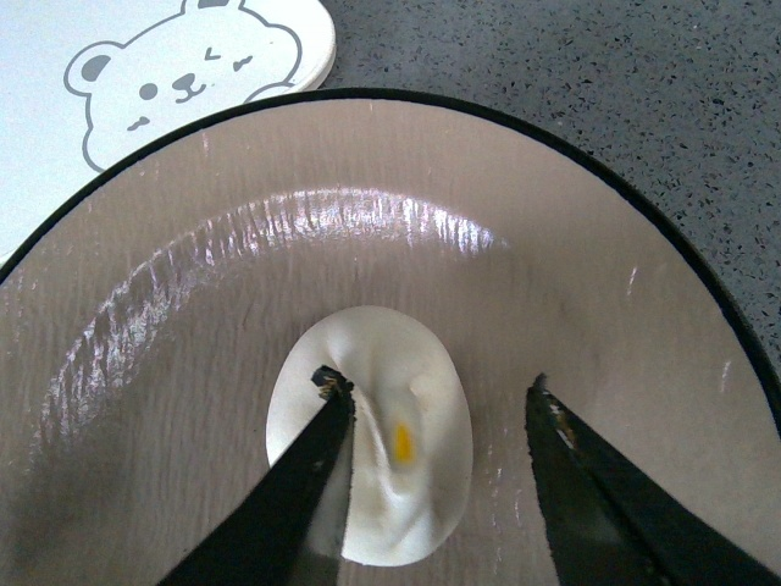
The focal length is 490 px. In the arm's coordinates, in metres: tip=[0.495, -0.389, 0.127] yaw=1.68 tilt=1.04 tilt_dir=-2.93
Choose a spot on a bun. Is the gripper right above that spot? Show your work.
Bun: at (371, 446)
Where the gripper would land: (436, 419)
Gap right in the picture ≈ -0.015 m
Gap up in the picture ≈ -0.006 m
Picture right, in the arm's axes = (cos(yaw), sin(yaw)) = (cos(1.68), sin(1.68)) = (-0.109, 0.994)
Picture up, in the arm's axes = (-sin(yaw), cos(yaw)) = (-0.994, -0.109)
Move = gap right × picture right + gap up × picture up = -0.015 × (-0.109, 0.994) + (-0.006) × (-0.994, -0.109) = (0.008, -0.014) m
Target = tip + move = (0.495, -0.389) + (0.008, -0.014) = (0.503, -0.403) m
Distance to move = √(0.008² + (-0.014)²) = 0.016 m
Lined up (within 0.02 m)? 0.016 < 0.02, so yes
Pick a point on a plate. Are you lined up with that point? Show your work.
Plate: at (587, 305)
Where the gripper would land: (436, 419)
Gap right in the picture ≈ 0.040 m
Gap up in the picture ≈ 0.031 m
Picture right, in the arm's axes = (cos(yaw), sin(yaw)) = (cos(1.68), sin(1.68)) = (-0.109, 0.994)
Picture up, in the arm's axes = (-sin(yaw), cos(yaw)) = (-0.994, -0.109)
Move = gap right × picture right + gap up × picture up = 0.040 × (-0.109, 0.994) + 0.031 × (-0.994, -0.109) = (-0.035, 0.036) m
Target = tip + move = (0.495, -0.389) + (-0.035, 0.036) = (0.460, -0.353) m
Distance to move = √((-0.035)² + 0.036²) = 0.050 m
Lined up (within 0.02 m)? 0.050 ≥ 0.02, so no
